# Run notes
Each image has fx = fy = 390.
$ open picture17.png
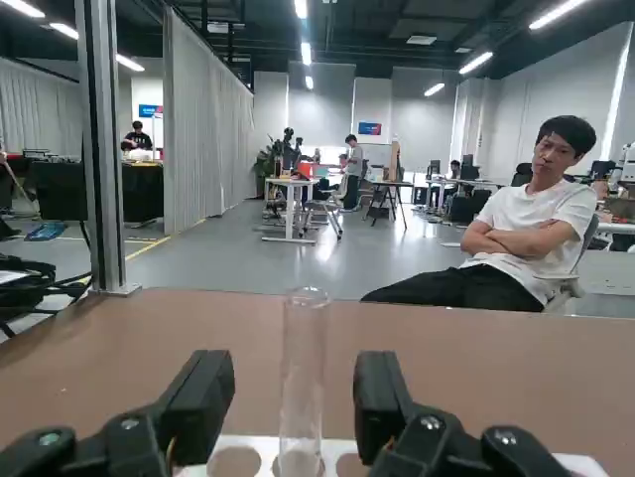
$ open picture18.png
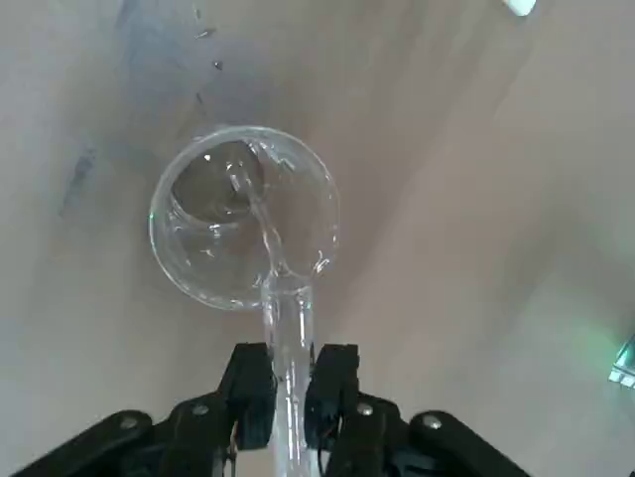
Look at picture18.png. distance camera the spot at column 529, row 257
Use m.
0.37 meters
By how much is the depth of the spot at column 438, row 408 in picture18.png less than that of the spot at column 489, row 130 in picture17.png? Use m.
6.60 meters
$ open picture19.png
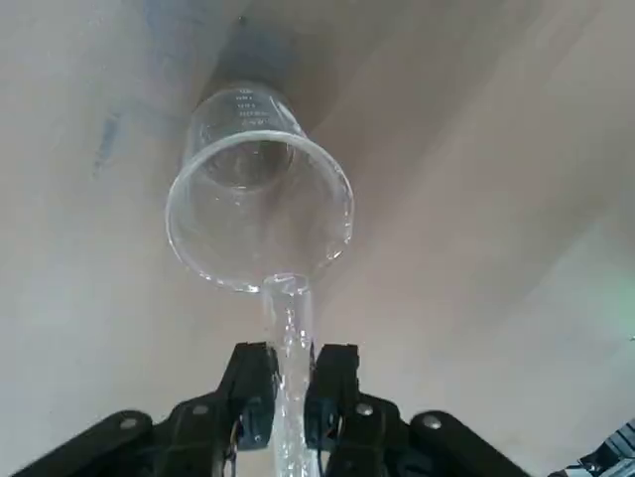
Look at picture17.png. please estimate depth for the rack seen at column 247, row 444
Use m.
0.18 meters
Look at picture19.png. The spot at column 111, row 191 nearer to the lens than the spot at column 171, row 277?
Yes
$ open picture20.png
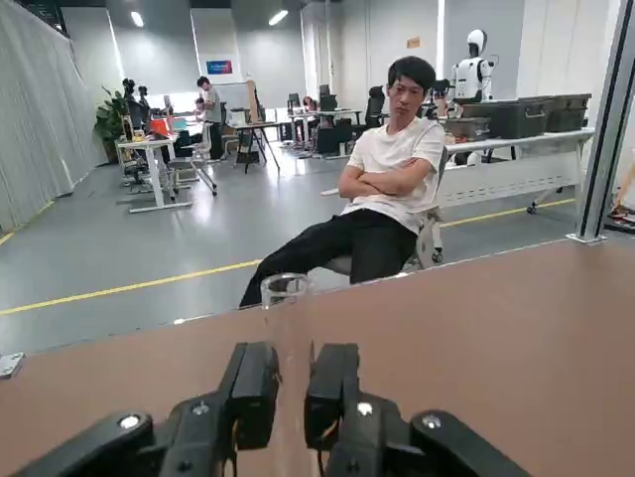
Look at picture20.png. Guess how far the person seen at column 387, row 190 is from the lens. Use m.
1.60 meters
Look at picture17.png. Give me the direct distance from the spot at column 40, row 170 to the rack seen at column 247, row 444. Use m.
5.67 meters
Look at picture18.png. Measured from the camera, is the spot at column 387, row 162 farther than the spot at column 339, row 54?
Yes
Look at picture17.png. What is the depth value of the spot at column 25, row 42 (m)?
6.89 meters
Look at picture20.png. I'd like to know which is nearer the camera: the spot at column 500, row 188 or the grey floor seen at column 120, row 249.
The spot at column 500, row 188
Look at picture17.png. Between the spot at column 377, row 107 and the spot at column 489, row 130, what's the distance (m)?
2.10 meters
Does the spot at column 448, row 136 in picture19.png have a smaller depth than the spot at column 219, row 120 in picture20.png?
Yes
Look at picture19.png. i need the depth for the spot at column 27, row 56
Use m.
0.19 meters
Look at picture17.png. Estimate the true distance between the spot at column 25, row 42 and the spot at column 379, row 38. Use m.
6.40 meters
